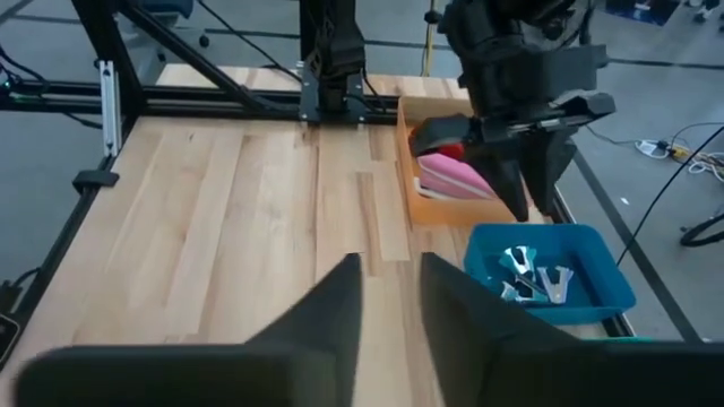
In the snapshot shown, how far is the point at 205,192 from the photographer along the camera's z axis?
1.894 ft

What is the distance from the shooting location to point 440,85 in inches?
32.37

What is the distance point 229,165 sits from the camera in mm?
620

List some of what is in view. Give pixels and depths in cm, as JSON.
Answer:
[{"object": "staple removers", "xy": [526, 275], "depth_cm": 50.6}]

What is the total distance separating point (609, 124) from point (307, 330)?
2810 mm

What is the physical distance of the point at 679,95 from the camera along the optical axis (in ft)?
8.649

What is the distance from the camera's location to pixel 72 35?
8.069 feet

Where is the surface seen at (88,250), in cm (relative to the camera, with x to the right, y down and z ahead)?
(-36.7, 6.0, 49.4)

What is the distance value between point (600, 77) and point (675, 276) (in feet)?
5.796

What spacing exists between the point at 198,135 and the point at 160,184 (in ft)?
0.419

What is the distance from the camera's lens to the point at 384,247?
542 millimetres

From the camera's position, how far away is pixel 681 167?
211.9cm

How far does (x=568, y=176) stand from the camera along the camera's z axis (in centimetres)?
195.3

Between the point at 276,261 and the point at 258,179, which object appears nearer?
the point at 276,261

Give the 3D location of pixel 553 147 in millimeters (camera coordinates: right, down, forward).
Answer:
(167, -50, 313)

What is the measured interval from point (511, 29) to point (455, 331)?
0.319 meters

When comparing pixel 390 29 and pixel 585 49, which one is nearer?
pixel 585 49

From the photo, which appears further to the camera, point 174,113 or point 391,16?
point 391,16
